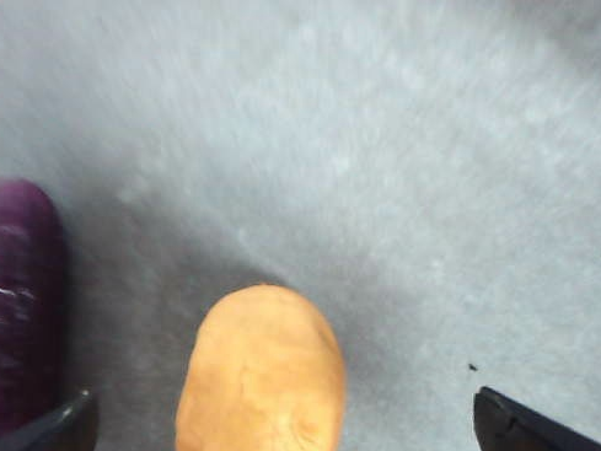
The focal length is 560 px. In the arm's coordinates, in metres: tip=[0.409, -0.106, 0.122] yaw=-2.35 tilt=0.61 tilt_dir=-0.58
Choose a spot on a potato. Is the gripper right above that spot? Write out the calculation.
Potato: at (259, 422)
Going straight down, the gripper lands at: (312, 415)
Error right in the picture ≈ -0.016 m
Error up in the picture ≈ -0.002 m
Picture right, in the arm's axes = (cos(yaw), sin(yaw)) = (cos(-2.35), sin(-2.35)) = (-0.703, -0.711)
Picture up, in the arm's axes = (-sin(yaw), cos(yaw)) = (0.711, -0.703)
Move = error right × picture right + error up × picture up = -0.016 × (-0.703, -0.711) + (-0.002) × (0.711, -0.703) = (0.010, 0.013) m
Goal = tip + move = (0.409, -0.106) + (0.010, 0.013) = (0.419, -0.093) m
Length of the move = √(0.010² + 0.013²) = 0.016 m
Lined up (within 0.02 m)? 0.016 < 0.02, so yes
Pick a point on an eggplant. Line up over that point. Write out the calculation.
Eggplant: at (5, 315)
Going straight down, the gripper lands at: (312, 415)
Error right in the picture ≈ -0.121 m
Error up in the picture ≈ 0.040 m
Picture right, in the arm's axes = (cos(yaw), sin(yaw)) = (cos(-2.35), sin(-2.35)) = (-0.703, -0.711)
Picture up, in the arm's axes = (-sin(yaw), cos(yaw)) = (0.711, -0.703)
Move = error right × picture right + error up × picture up = -0.121 × (-0.703, -0.711) + 0.040 × (0.711, -0.703) = (0.114, 0.058) m
Goal = tip + move = (0.409, -0.106) + (0.114, 0.058) = (0.523, -0.048) m
Length of the move = √(0.114² + 0.058²) = 0.128 m
Lined up before moving (within 0.02 m)? 0.128 ≥ 0.02, so no
